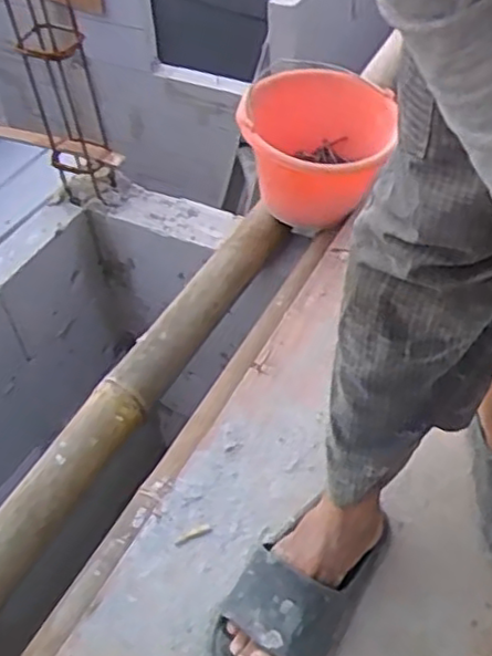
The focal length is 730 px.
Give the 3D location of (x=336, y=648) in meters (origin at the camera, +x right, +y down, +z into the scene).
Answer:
(0.089, 0.316, 0.738)

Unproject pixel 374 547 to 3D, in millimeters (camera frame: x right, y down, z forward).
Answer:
(135, 230, 785)

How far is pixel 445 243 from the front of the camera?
0.476 meters

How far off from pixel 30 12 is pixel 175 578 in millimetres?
831

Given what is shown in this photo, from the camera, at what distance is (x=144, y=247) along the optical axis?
1.431 m

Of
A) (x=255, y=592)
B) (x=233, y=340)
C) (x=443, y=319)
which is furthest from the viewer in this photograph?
(x=233, y=340)

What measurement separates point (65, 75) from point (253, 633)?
2.848ft

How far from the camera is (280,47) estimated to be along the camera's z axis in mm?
1941

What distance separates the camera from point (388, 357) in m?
0.589

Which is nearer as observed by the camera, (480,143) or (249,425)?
(480,143)

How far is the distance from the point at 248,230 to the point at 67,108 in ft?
1.243

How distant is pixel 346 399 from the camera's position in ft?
2.110

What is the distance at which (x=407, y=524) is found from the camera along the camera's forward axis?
0.826 meters

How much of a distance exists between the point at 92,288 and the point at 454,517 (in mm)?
890

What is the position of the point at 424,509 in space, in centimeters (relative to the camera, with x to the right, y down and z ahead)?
(19.9, 20.3, 83.6)

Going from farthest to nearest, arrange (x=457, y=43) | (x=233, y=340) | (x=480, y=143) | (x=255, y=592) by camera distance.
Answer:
(x=233, y=340) → (x=255, y=592) → (x=480, y=143) → (x=457, y=43)

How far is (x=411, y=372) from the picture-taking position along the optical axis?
0.604 meters

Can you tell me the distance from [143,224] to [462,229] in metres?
0.922

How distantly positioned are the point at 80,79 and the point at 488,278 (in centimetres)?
84.4

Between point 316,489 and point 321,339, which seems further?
point 321,339

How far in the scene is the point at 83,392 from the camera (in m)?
1.577

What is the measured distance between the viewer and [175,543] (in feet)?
2.673

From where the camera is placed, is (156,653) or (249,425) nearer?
(156,653)
